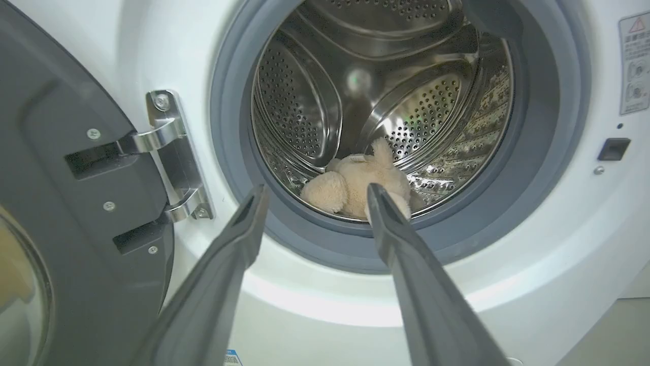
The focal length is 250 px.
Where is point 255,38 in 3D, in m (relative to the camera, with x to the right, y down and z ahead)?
(-0.052, -0.107, 0.193)

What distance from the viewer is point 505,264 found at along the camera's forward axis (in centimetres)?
29.7

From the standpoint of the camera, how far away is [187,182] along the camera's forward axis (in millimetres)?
259

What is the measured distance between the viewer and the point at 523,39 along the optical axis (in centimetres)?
21.5

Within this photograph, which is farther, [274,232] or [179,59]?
[274,232]

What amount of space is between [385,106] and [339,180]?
0.925 ft

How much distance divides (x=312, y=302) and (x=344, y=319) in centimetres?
5.0

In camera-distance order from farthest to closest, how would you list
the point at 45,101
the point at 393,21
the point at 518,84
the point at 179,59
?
the point at 393,21 > the point at 518,84 > the point at 179,59 > the point at 45,101

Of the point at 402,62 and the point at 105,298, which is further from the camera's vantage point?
the point at 402,62

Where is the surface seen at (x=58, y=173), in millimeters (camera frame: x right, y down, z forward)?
(-181, -3, 164)

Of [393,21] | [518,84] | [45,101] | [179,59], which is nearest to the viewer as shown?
[45,101]

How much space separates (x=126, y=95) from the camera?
0.207 m

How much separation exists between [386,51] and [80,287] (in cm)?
59.4

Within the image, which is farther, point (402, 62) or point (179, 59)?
point (402, 62)

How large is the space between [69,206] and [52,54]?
10.3cm

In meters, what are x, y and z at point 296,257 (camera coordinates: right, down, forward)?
(-0.033, 0.102, 0.315)

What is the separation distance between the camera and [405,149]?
630mm

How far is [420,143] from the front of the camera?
61.9cm

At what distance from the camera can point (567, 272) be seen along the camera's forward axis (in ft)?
0.878

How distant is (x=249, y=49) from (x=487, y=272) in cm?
35.9

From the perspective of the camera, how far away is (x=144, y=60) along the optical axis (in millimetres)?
204

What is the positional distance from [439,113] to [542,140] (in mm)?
381

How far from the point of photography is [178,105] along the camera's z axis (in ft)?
0.726
